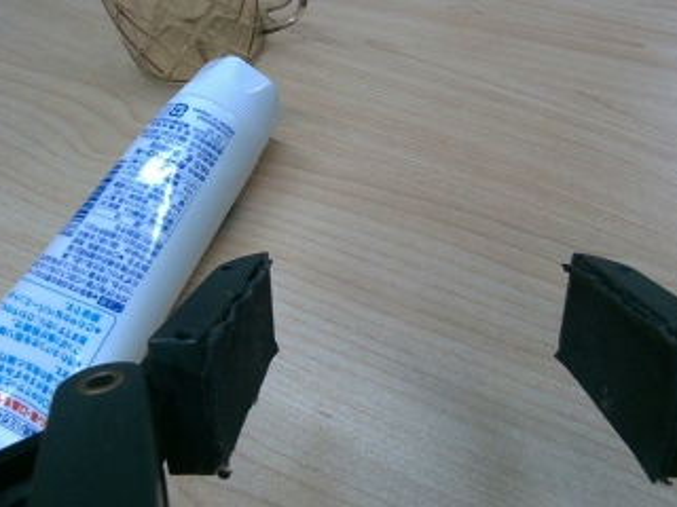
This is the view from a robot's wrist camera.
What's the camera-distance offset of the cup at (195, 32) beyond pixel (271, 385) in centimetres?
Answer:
8.2
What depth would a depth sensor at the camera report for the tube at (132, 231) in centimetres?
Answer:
15.1
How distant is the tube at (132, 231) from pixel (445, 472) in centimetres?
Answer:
12.0
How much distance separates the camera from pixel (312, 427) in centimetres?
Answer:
13.7
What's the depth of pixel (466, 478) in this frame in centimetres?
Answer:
12.5
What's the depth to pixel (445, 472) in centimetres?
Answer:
12.7
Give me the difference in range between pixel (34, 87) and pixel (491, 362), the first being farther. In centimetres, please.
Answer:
10.8
